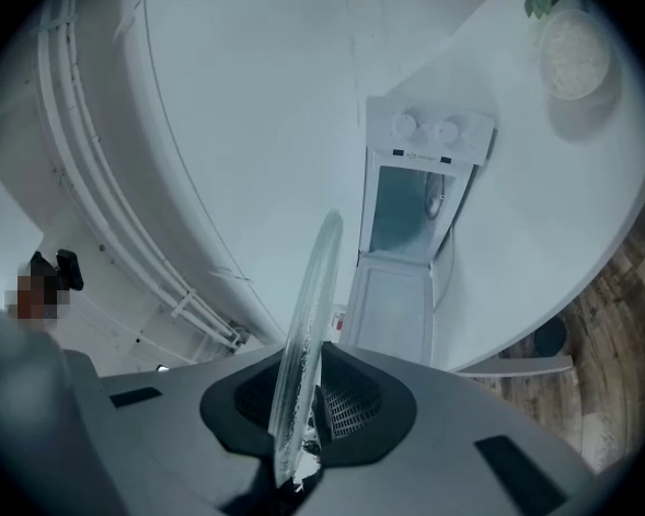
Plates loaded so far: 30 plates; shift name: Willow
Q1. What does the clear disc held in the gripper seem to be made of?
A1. It seems to be made of glass.

Q2. Compute the depth of the microwave seen at (418, 199) in camera coordinates. Reply in plain English.
A2. The picture puts the microwave seen at (418, 199) at a depth of 0.58 m.

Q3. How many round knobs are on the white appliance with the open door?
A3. There are two round knobs.

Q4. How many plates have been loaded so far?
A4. 30 plates

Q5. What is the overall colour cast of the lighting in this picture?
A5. Cool and bluish

